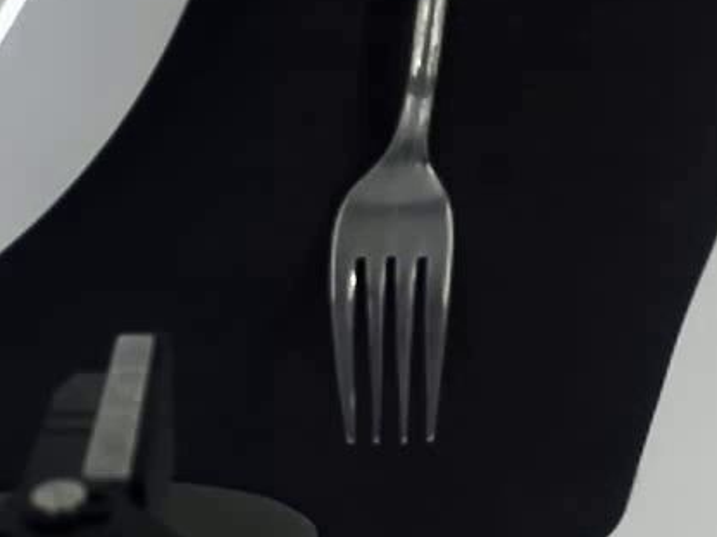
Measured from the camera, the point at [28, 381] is 25.1 cm away.
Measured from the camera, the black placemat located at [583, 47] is 24.1 cm away.
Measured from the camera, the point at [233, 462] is 27.3 cm away.
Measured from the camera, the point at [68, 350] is 25.0 cm away.
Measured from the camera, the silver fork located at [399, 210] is 24.7 cm away.
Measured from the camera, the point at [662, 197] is 26.2 cm away.
